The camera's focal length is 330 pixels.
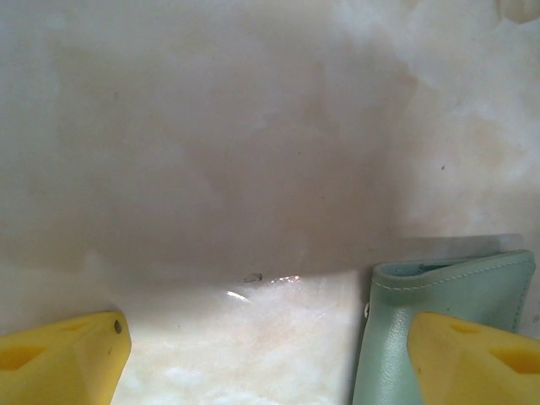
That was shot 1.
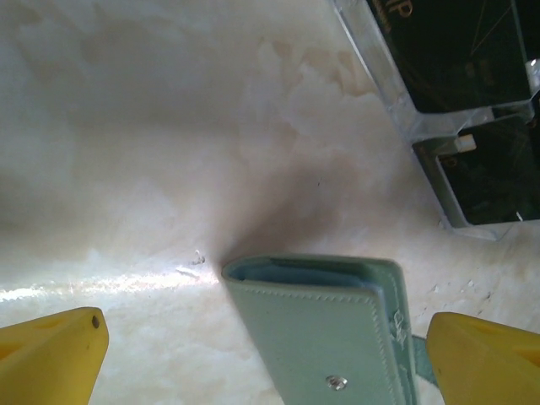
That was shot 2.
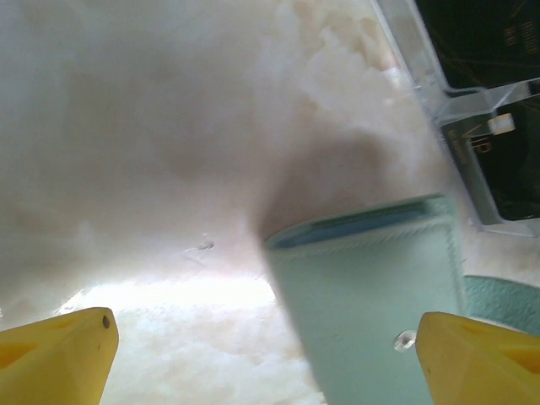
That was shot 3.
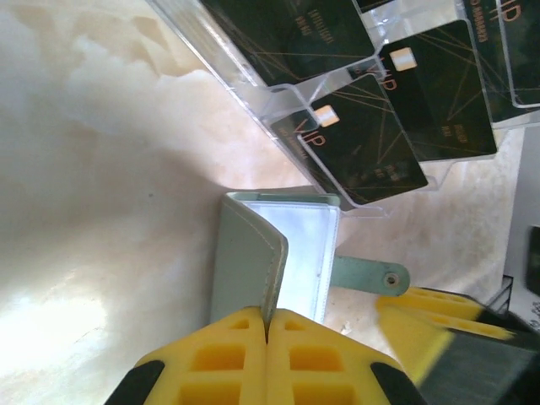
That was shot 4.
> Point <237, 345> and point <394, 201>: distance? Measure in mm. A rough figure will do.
229 millimeters.
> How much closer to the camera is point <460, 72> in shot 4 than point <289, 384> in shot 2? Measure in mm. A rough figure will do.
30 millimeters.
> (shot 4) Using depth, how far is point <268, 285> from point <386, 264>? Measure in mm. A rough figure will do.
135 millimeters.
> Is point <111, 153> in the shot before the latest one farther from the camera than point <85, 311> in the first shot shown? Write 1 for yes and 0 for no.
1
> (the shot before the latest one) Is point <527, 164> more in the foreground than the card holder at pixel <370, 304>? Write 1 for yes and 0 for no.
0
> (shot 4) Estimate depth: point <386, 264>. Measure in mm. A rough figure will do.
202 millimeters.
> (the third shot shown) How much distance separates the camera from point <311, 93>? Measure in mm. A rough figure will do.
143 millimeters.
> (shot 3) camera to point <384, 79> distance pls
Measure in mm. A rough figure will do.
160 millimeters.
